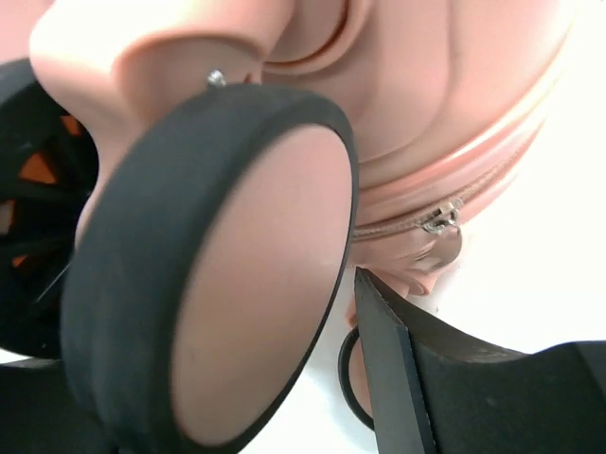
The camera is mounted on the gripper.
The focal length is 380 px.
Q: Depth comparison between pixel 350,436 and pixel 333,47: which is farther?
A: Pixel 350,436
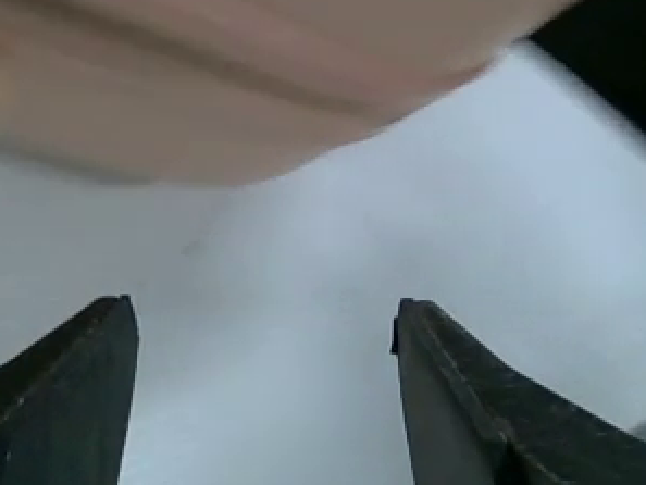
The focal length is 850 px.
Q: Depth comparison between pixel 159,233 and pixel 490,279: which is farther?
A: Pixel 490,279
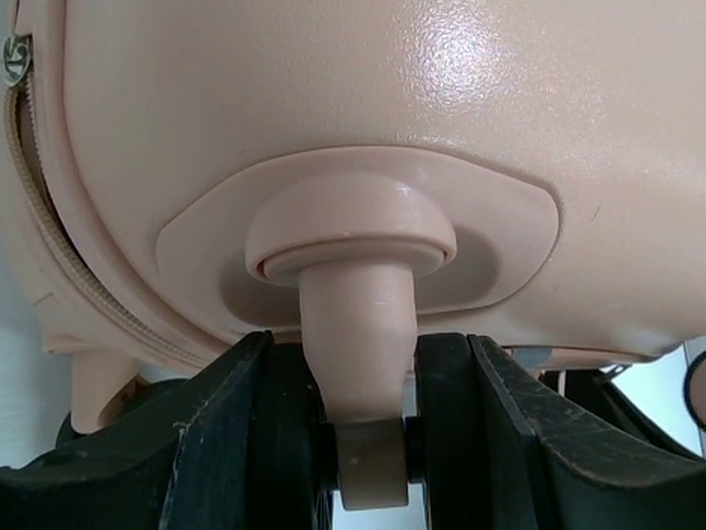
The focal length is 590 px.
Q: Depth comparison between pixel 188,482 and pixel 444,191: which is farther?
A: Pixel 444,191
